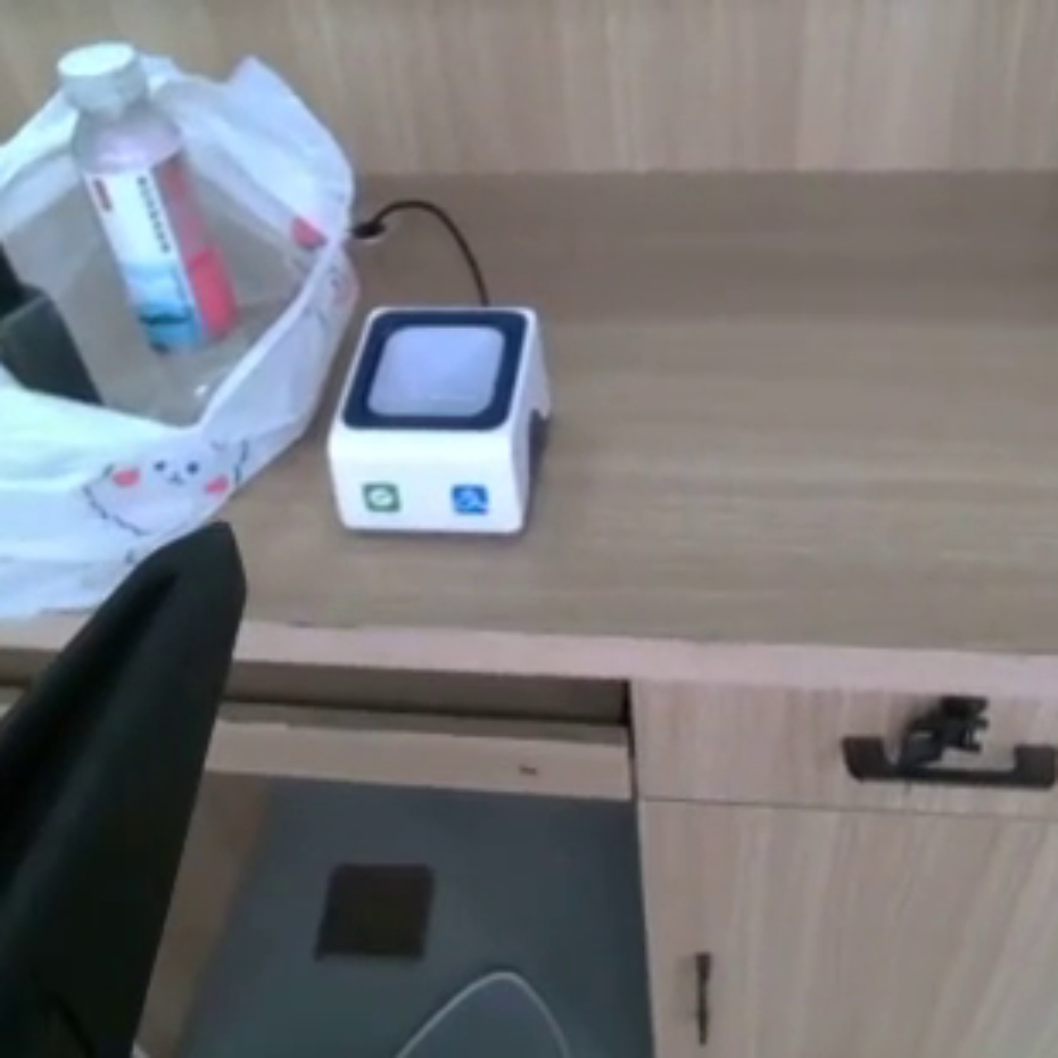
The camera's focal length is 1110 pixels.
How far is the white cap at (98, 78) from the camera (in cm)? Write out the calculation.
Actual size ≈ 4.0 cm
Edges: (63, 90), (141, 65)
Size in pixels = √((141 - 63)² + (90 - 65)²) = 82 px
Distance from the camera = focal length × actual size / size in pixels = 1110 × 4.0 / 82 = 54.1 cm
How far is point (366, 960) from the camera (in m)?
1.132
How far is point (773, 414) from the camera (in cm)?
62.1
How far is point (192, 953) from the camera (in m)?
1.142
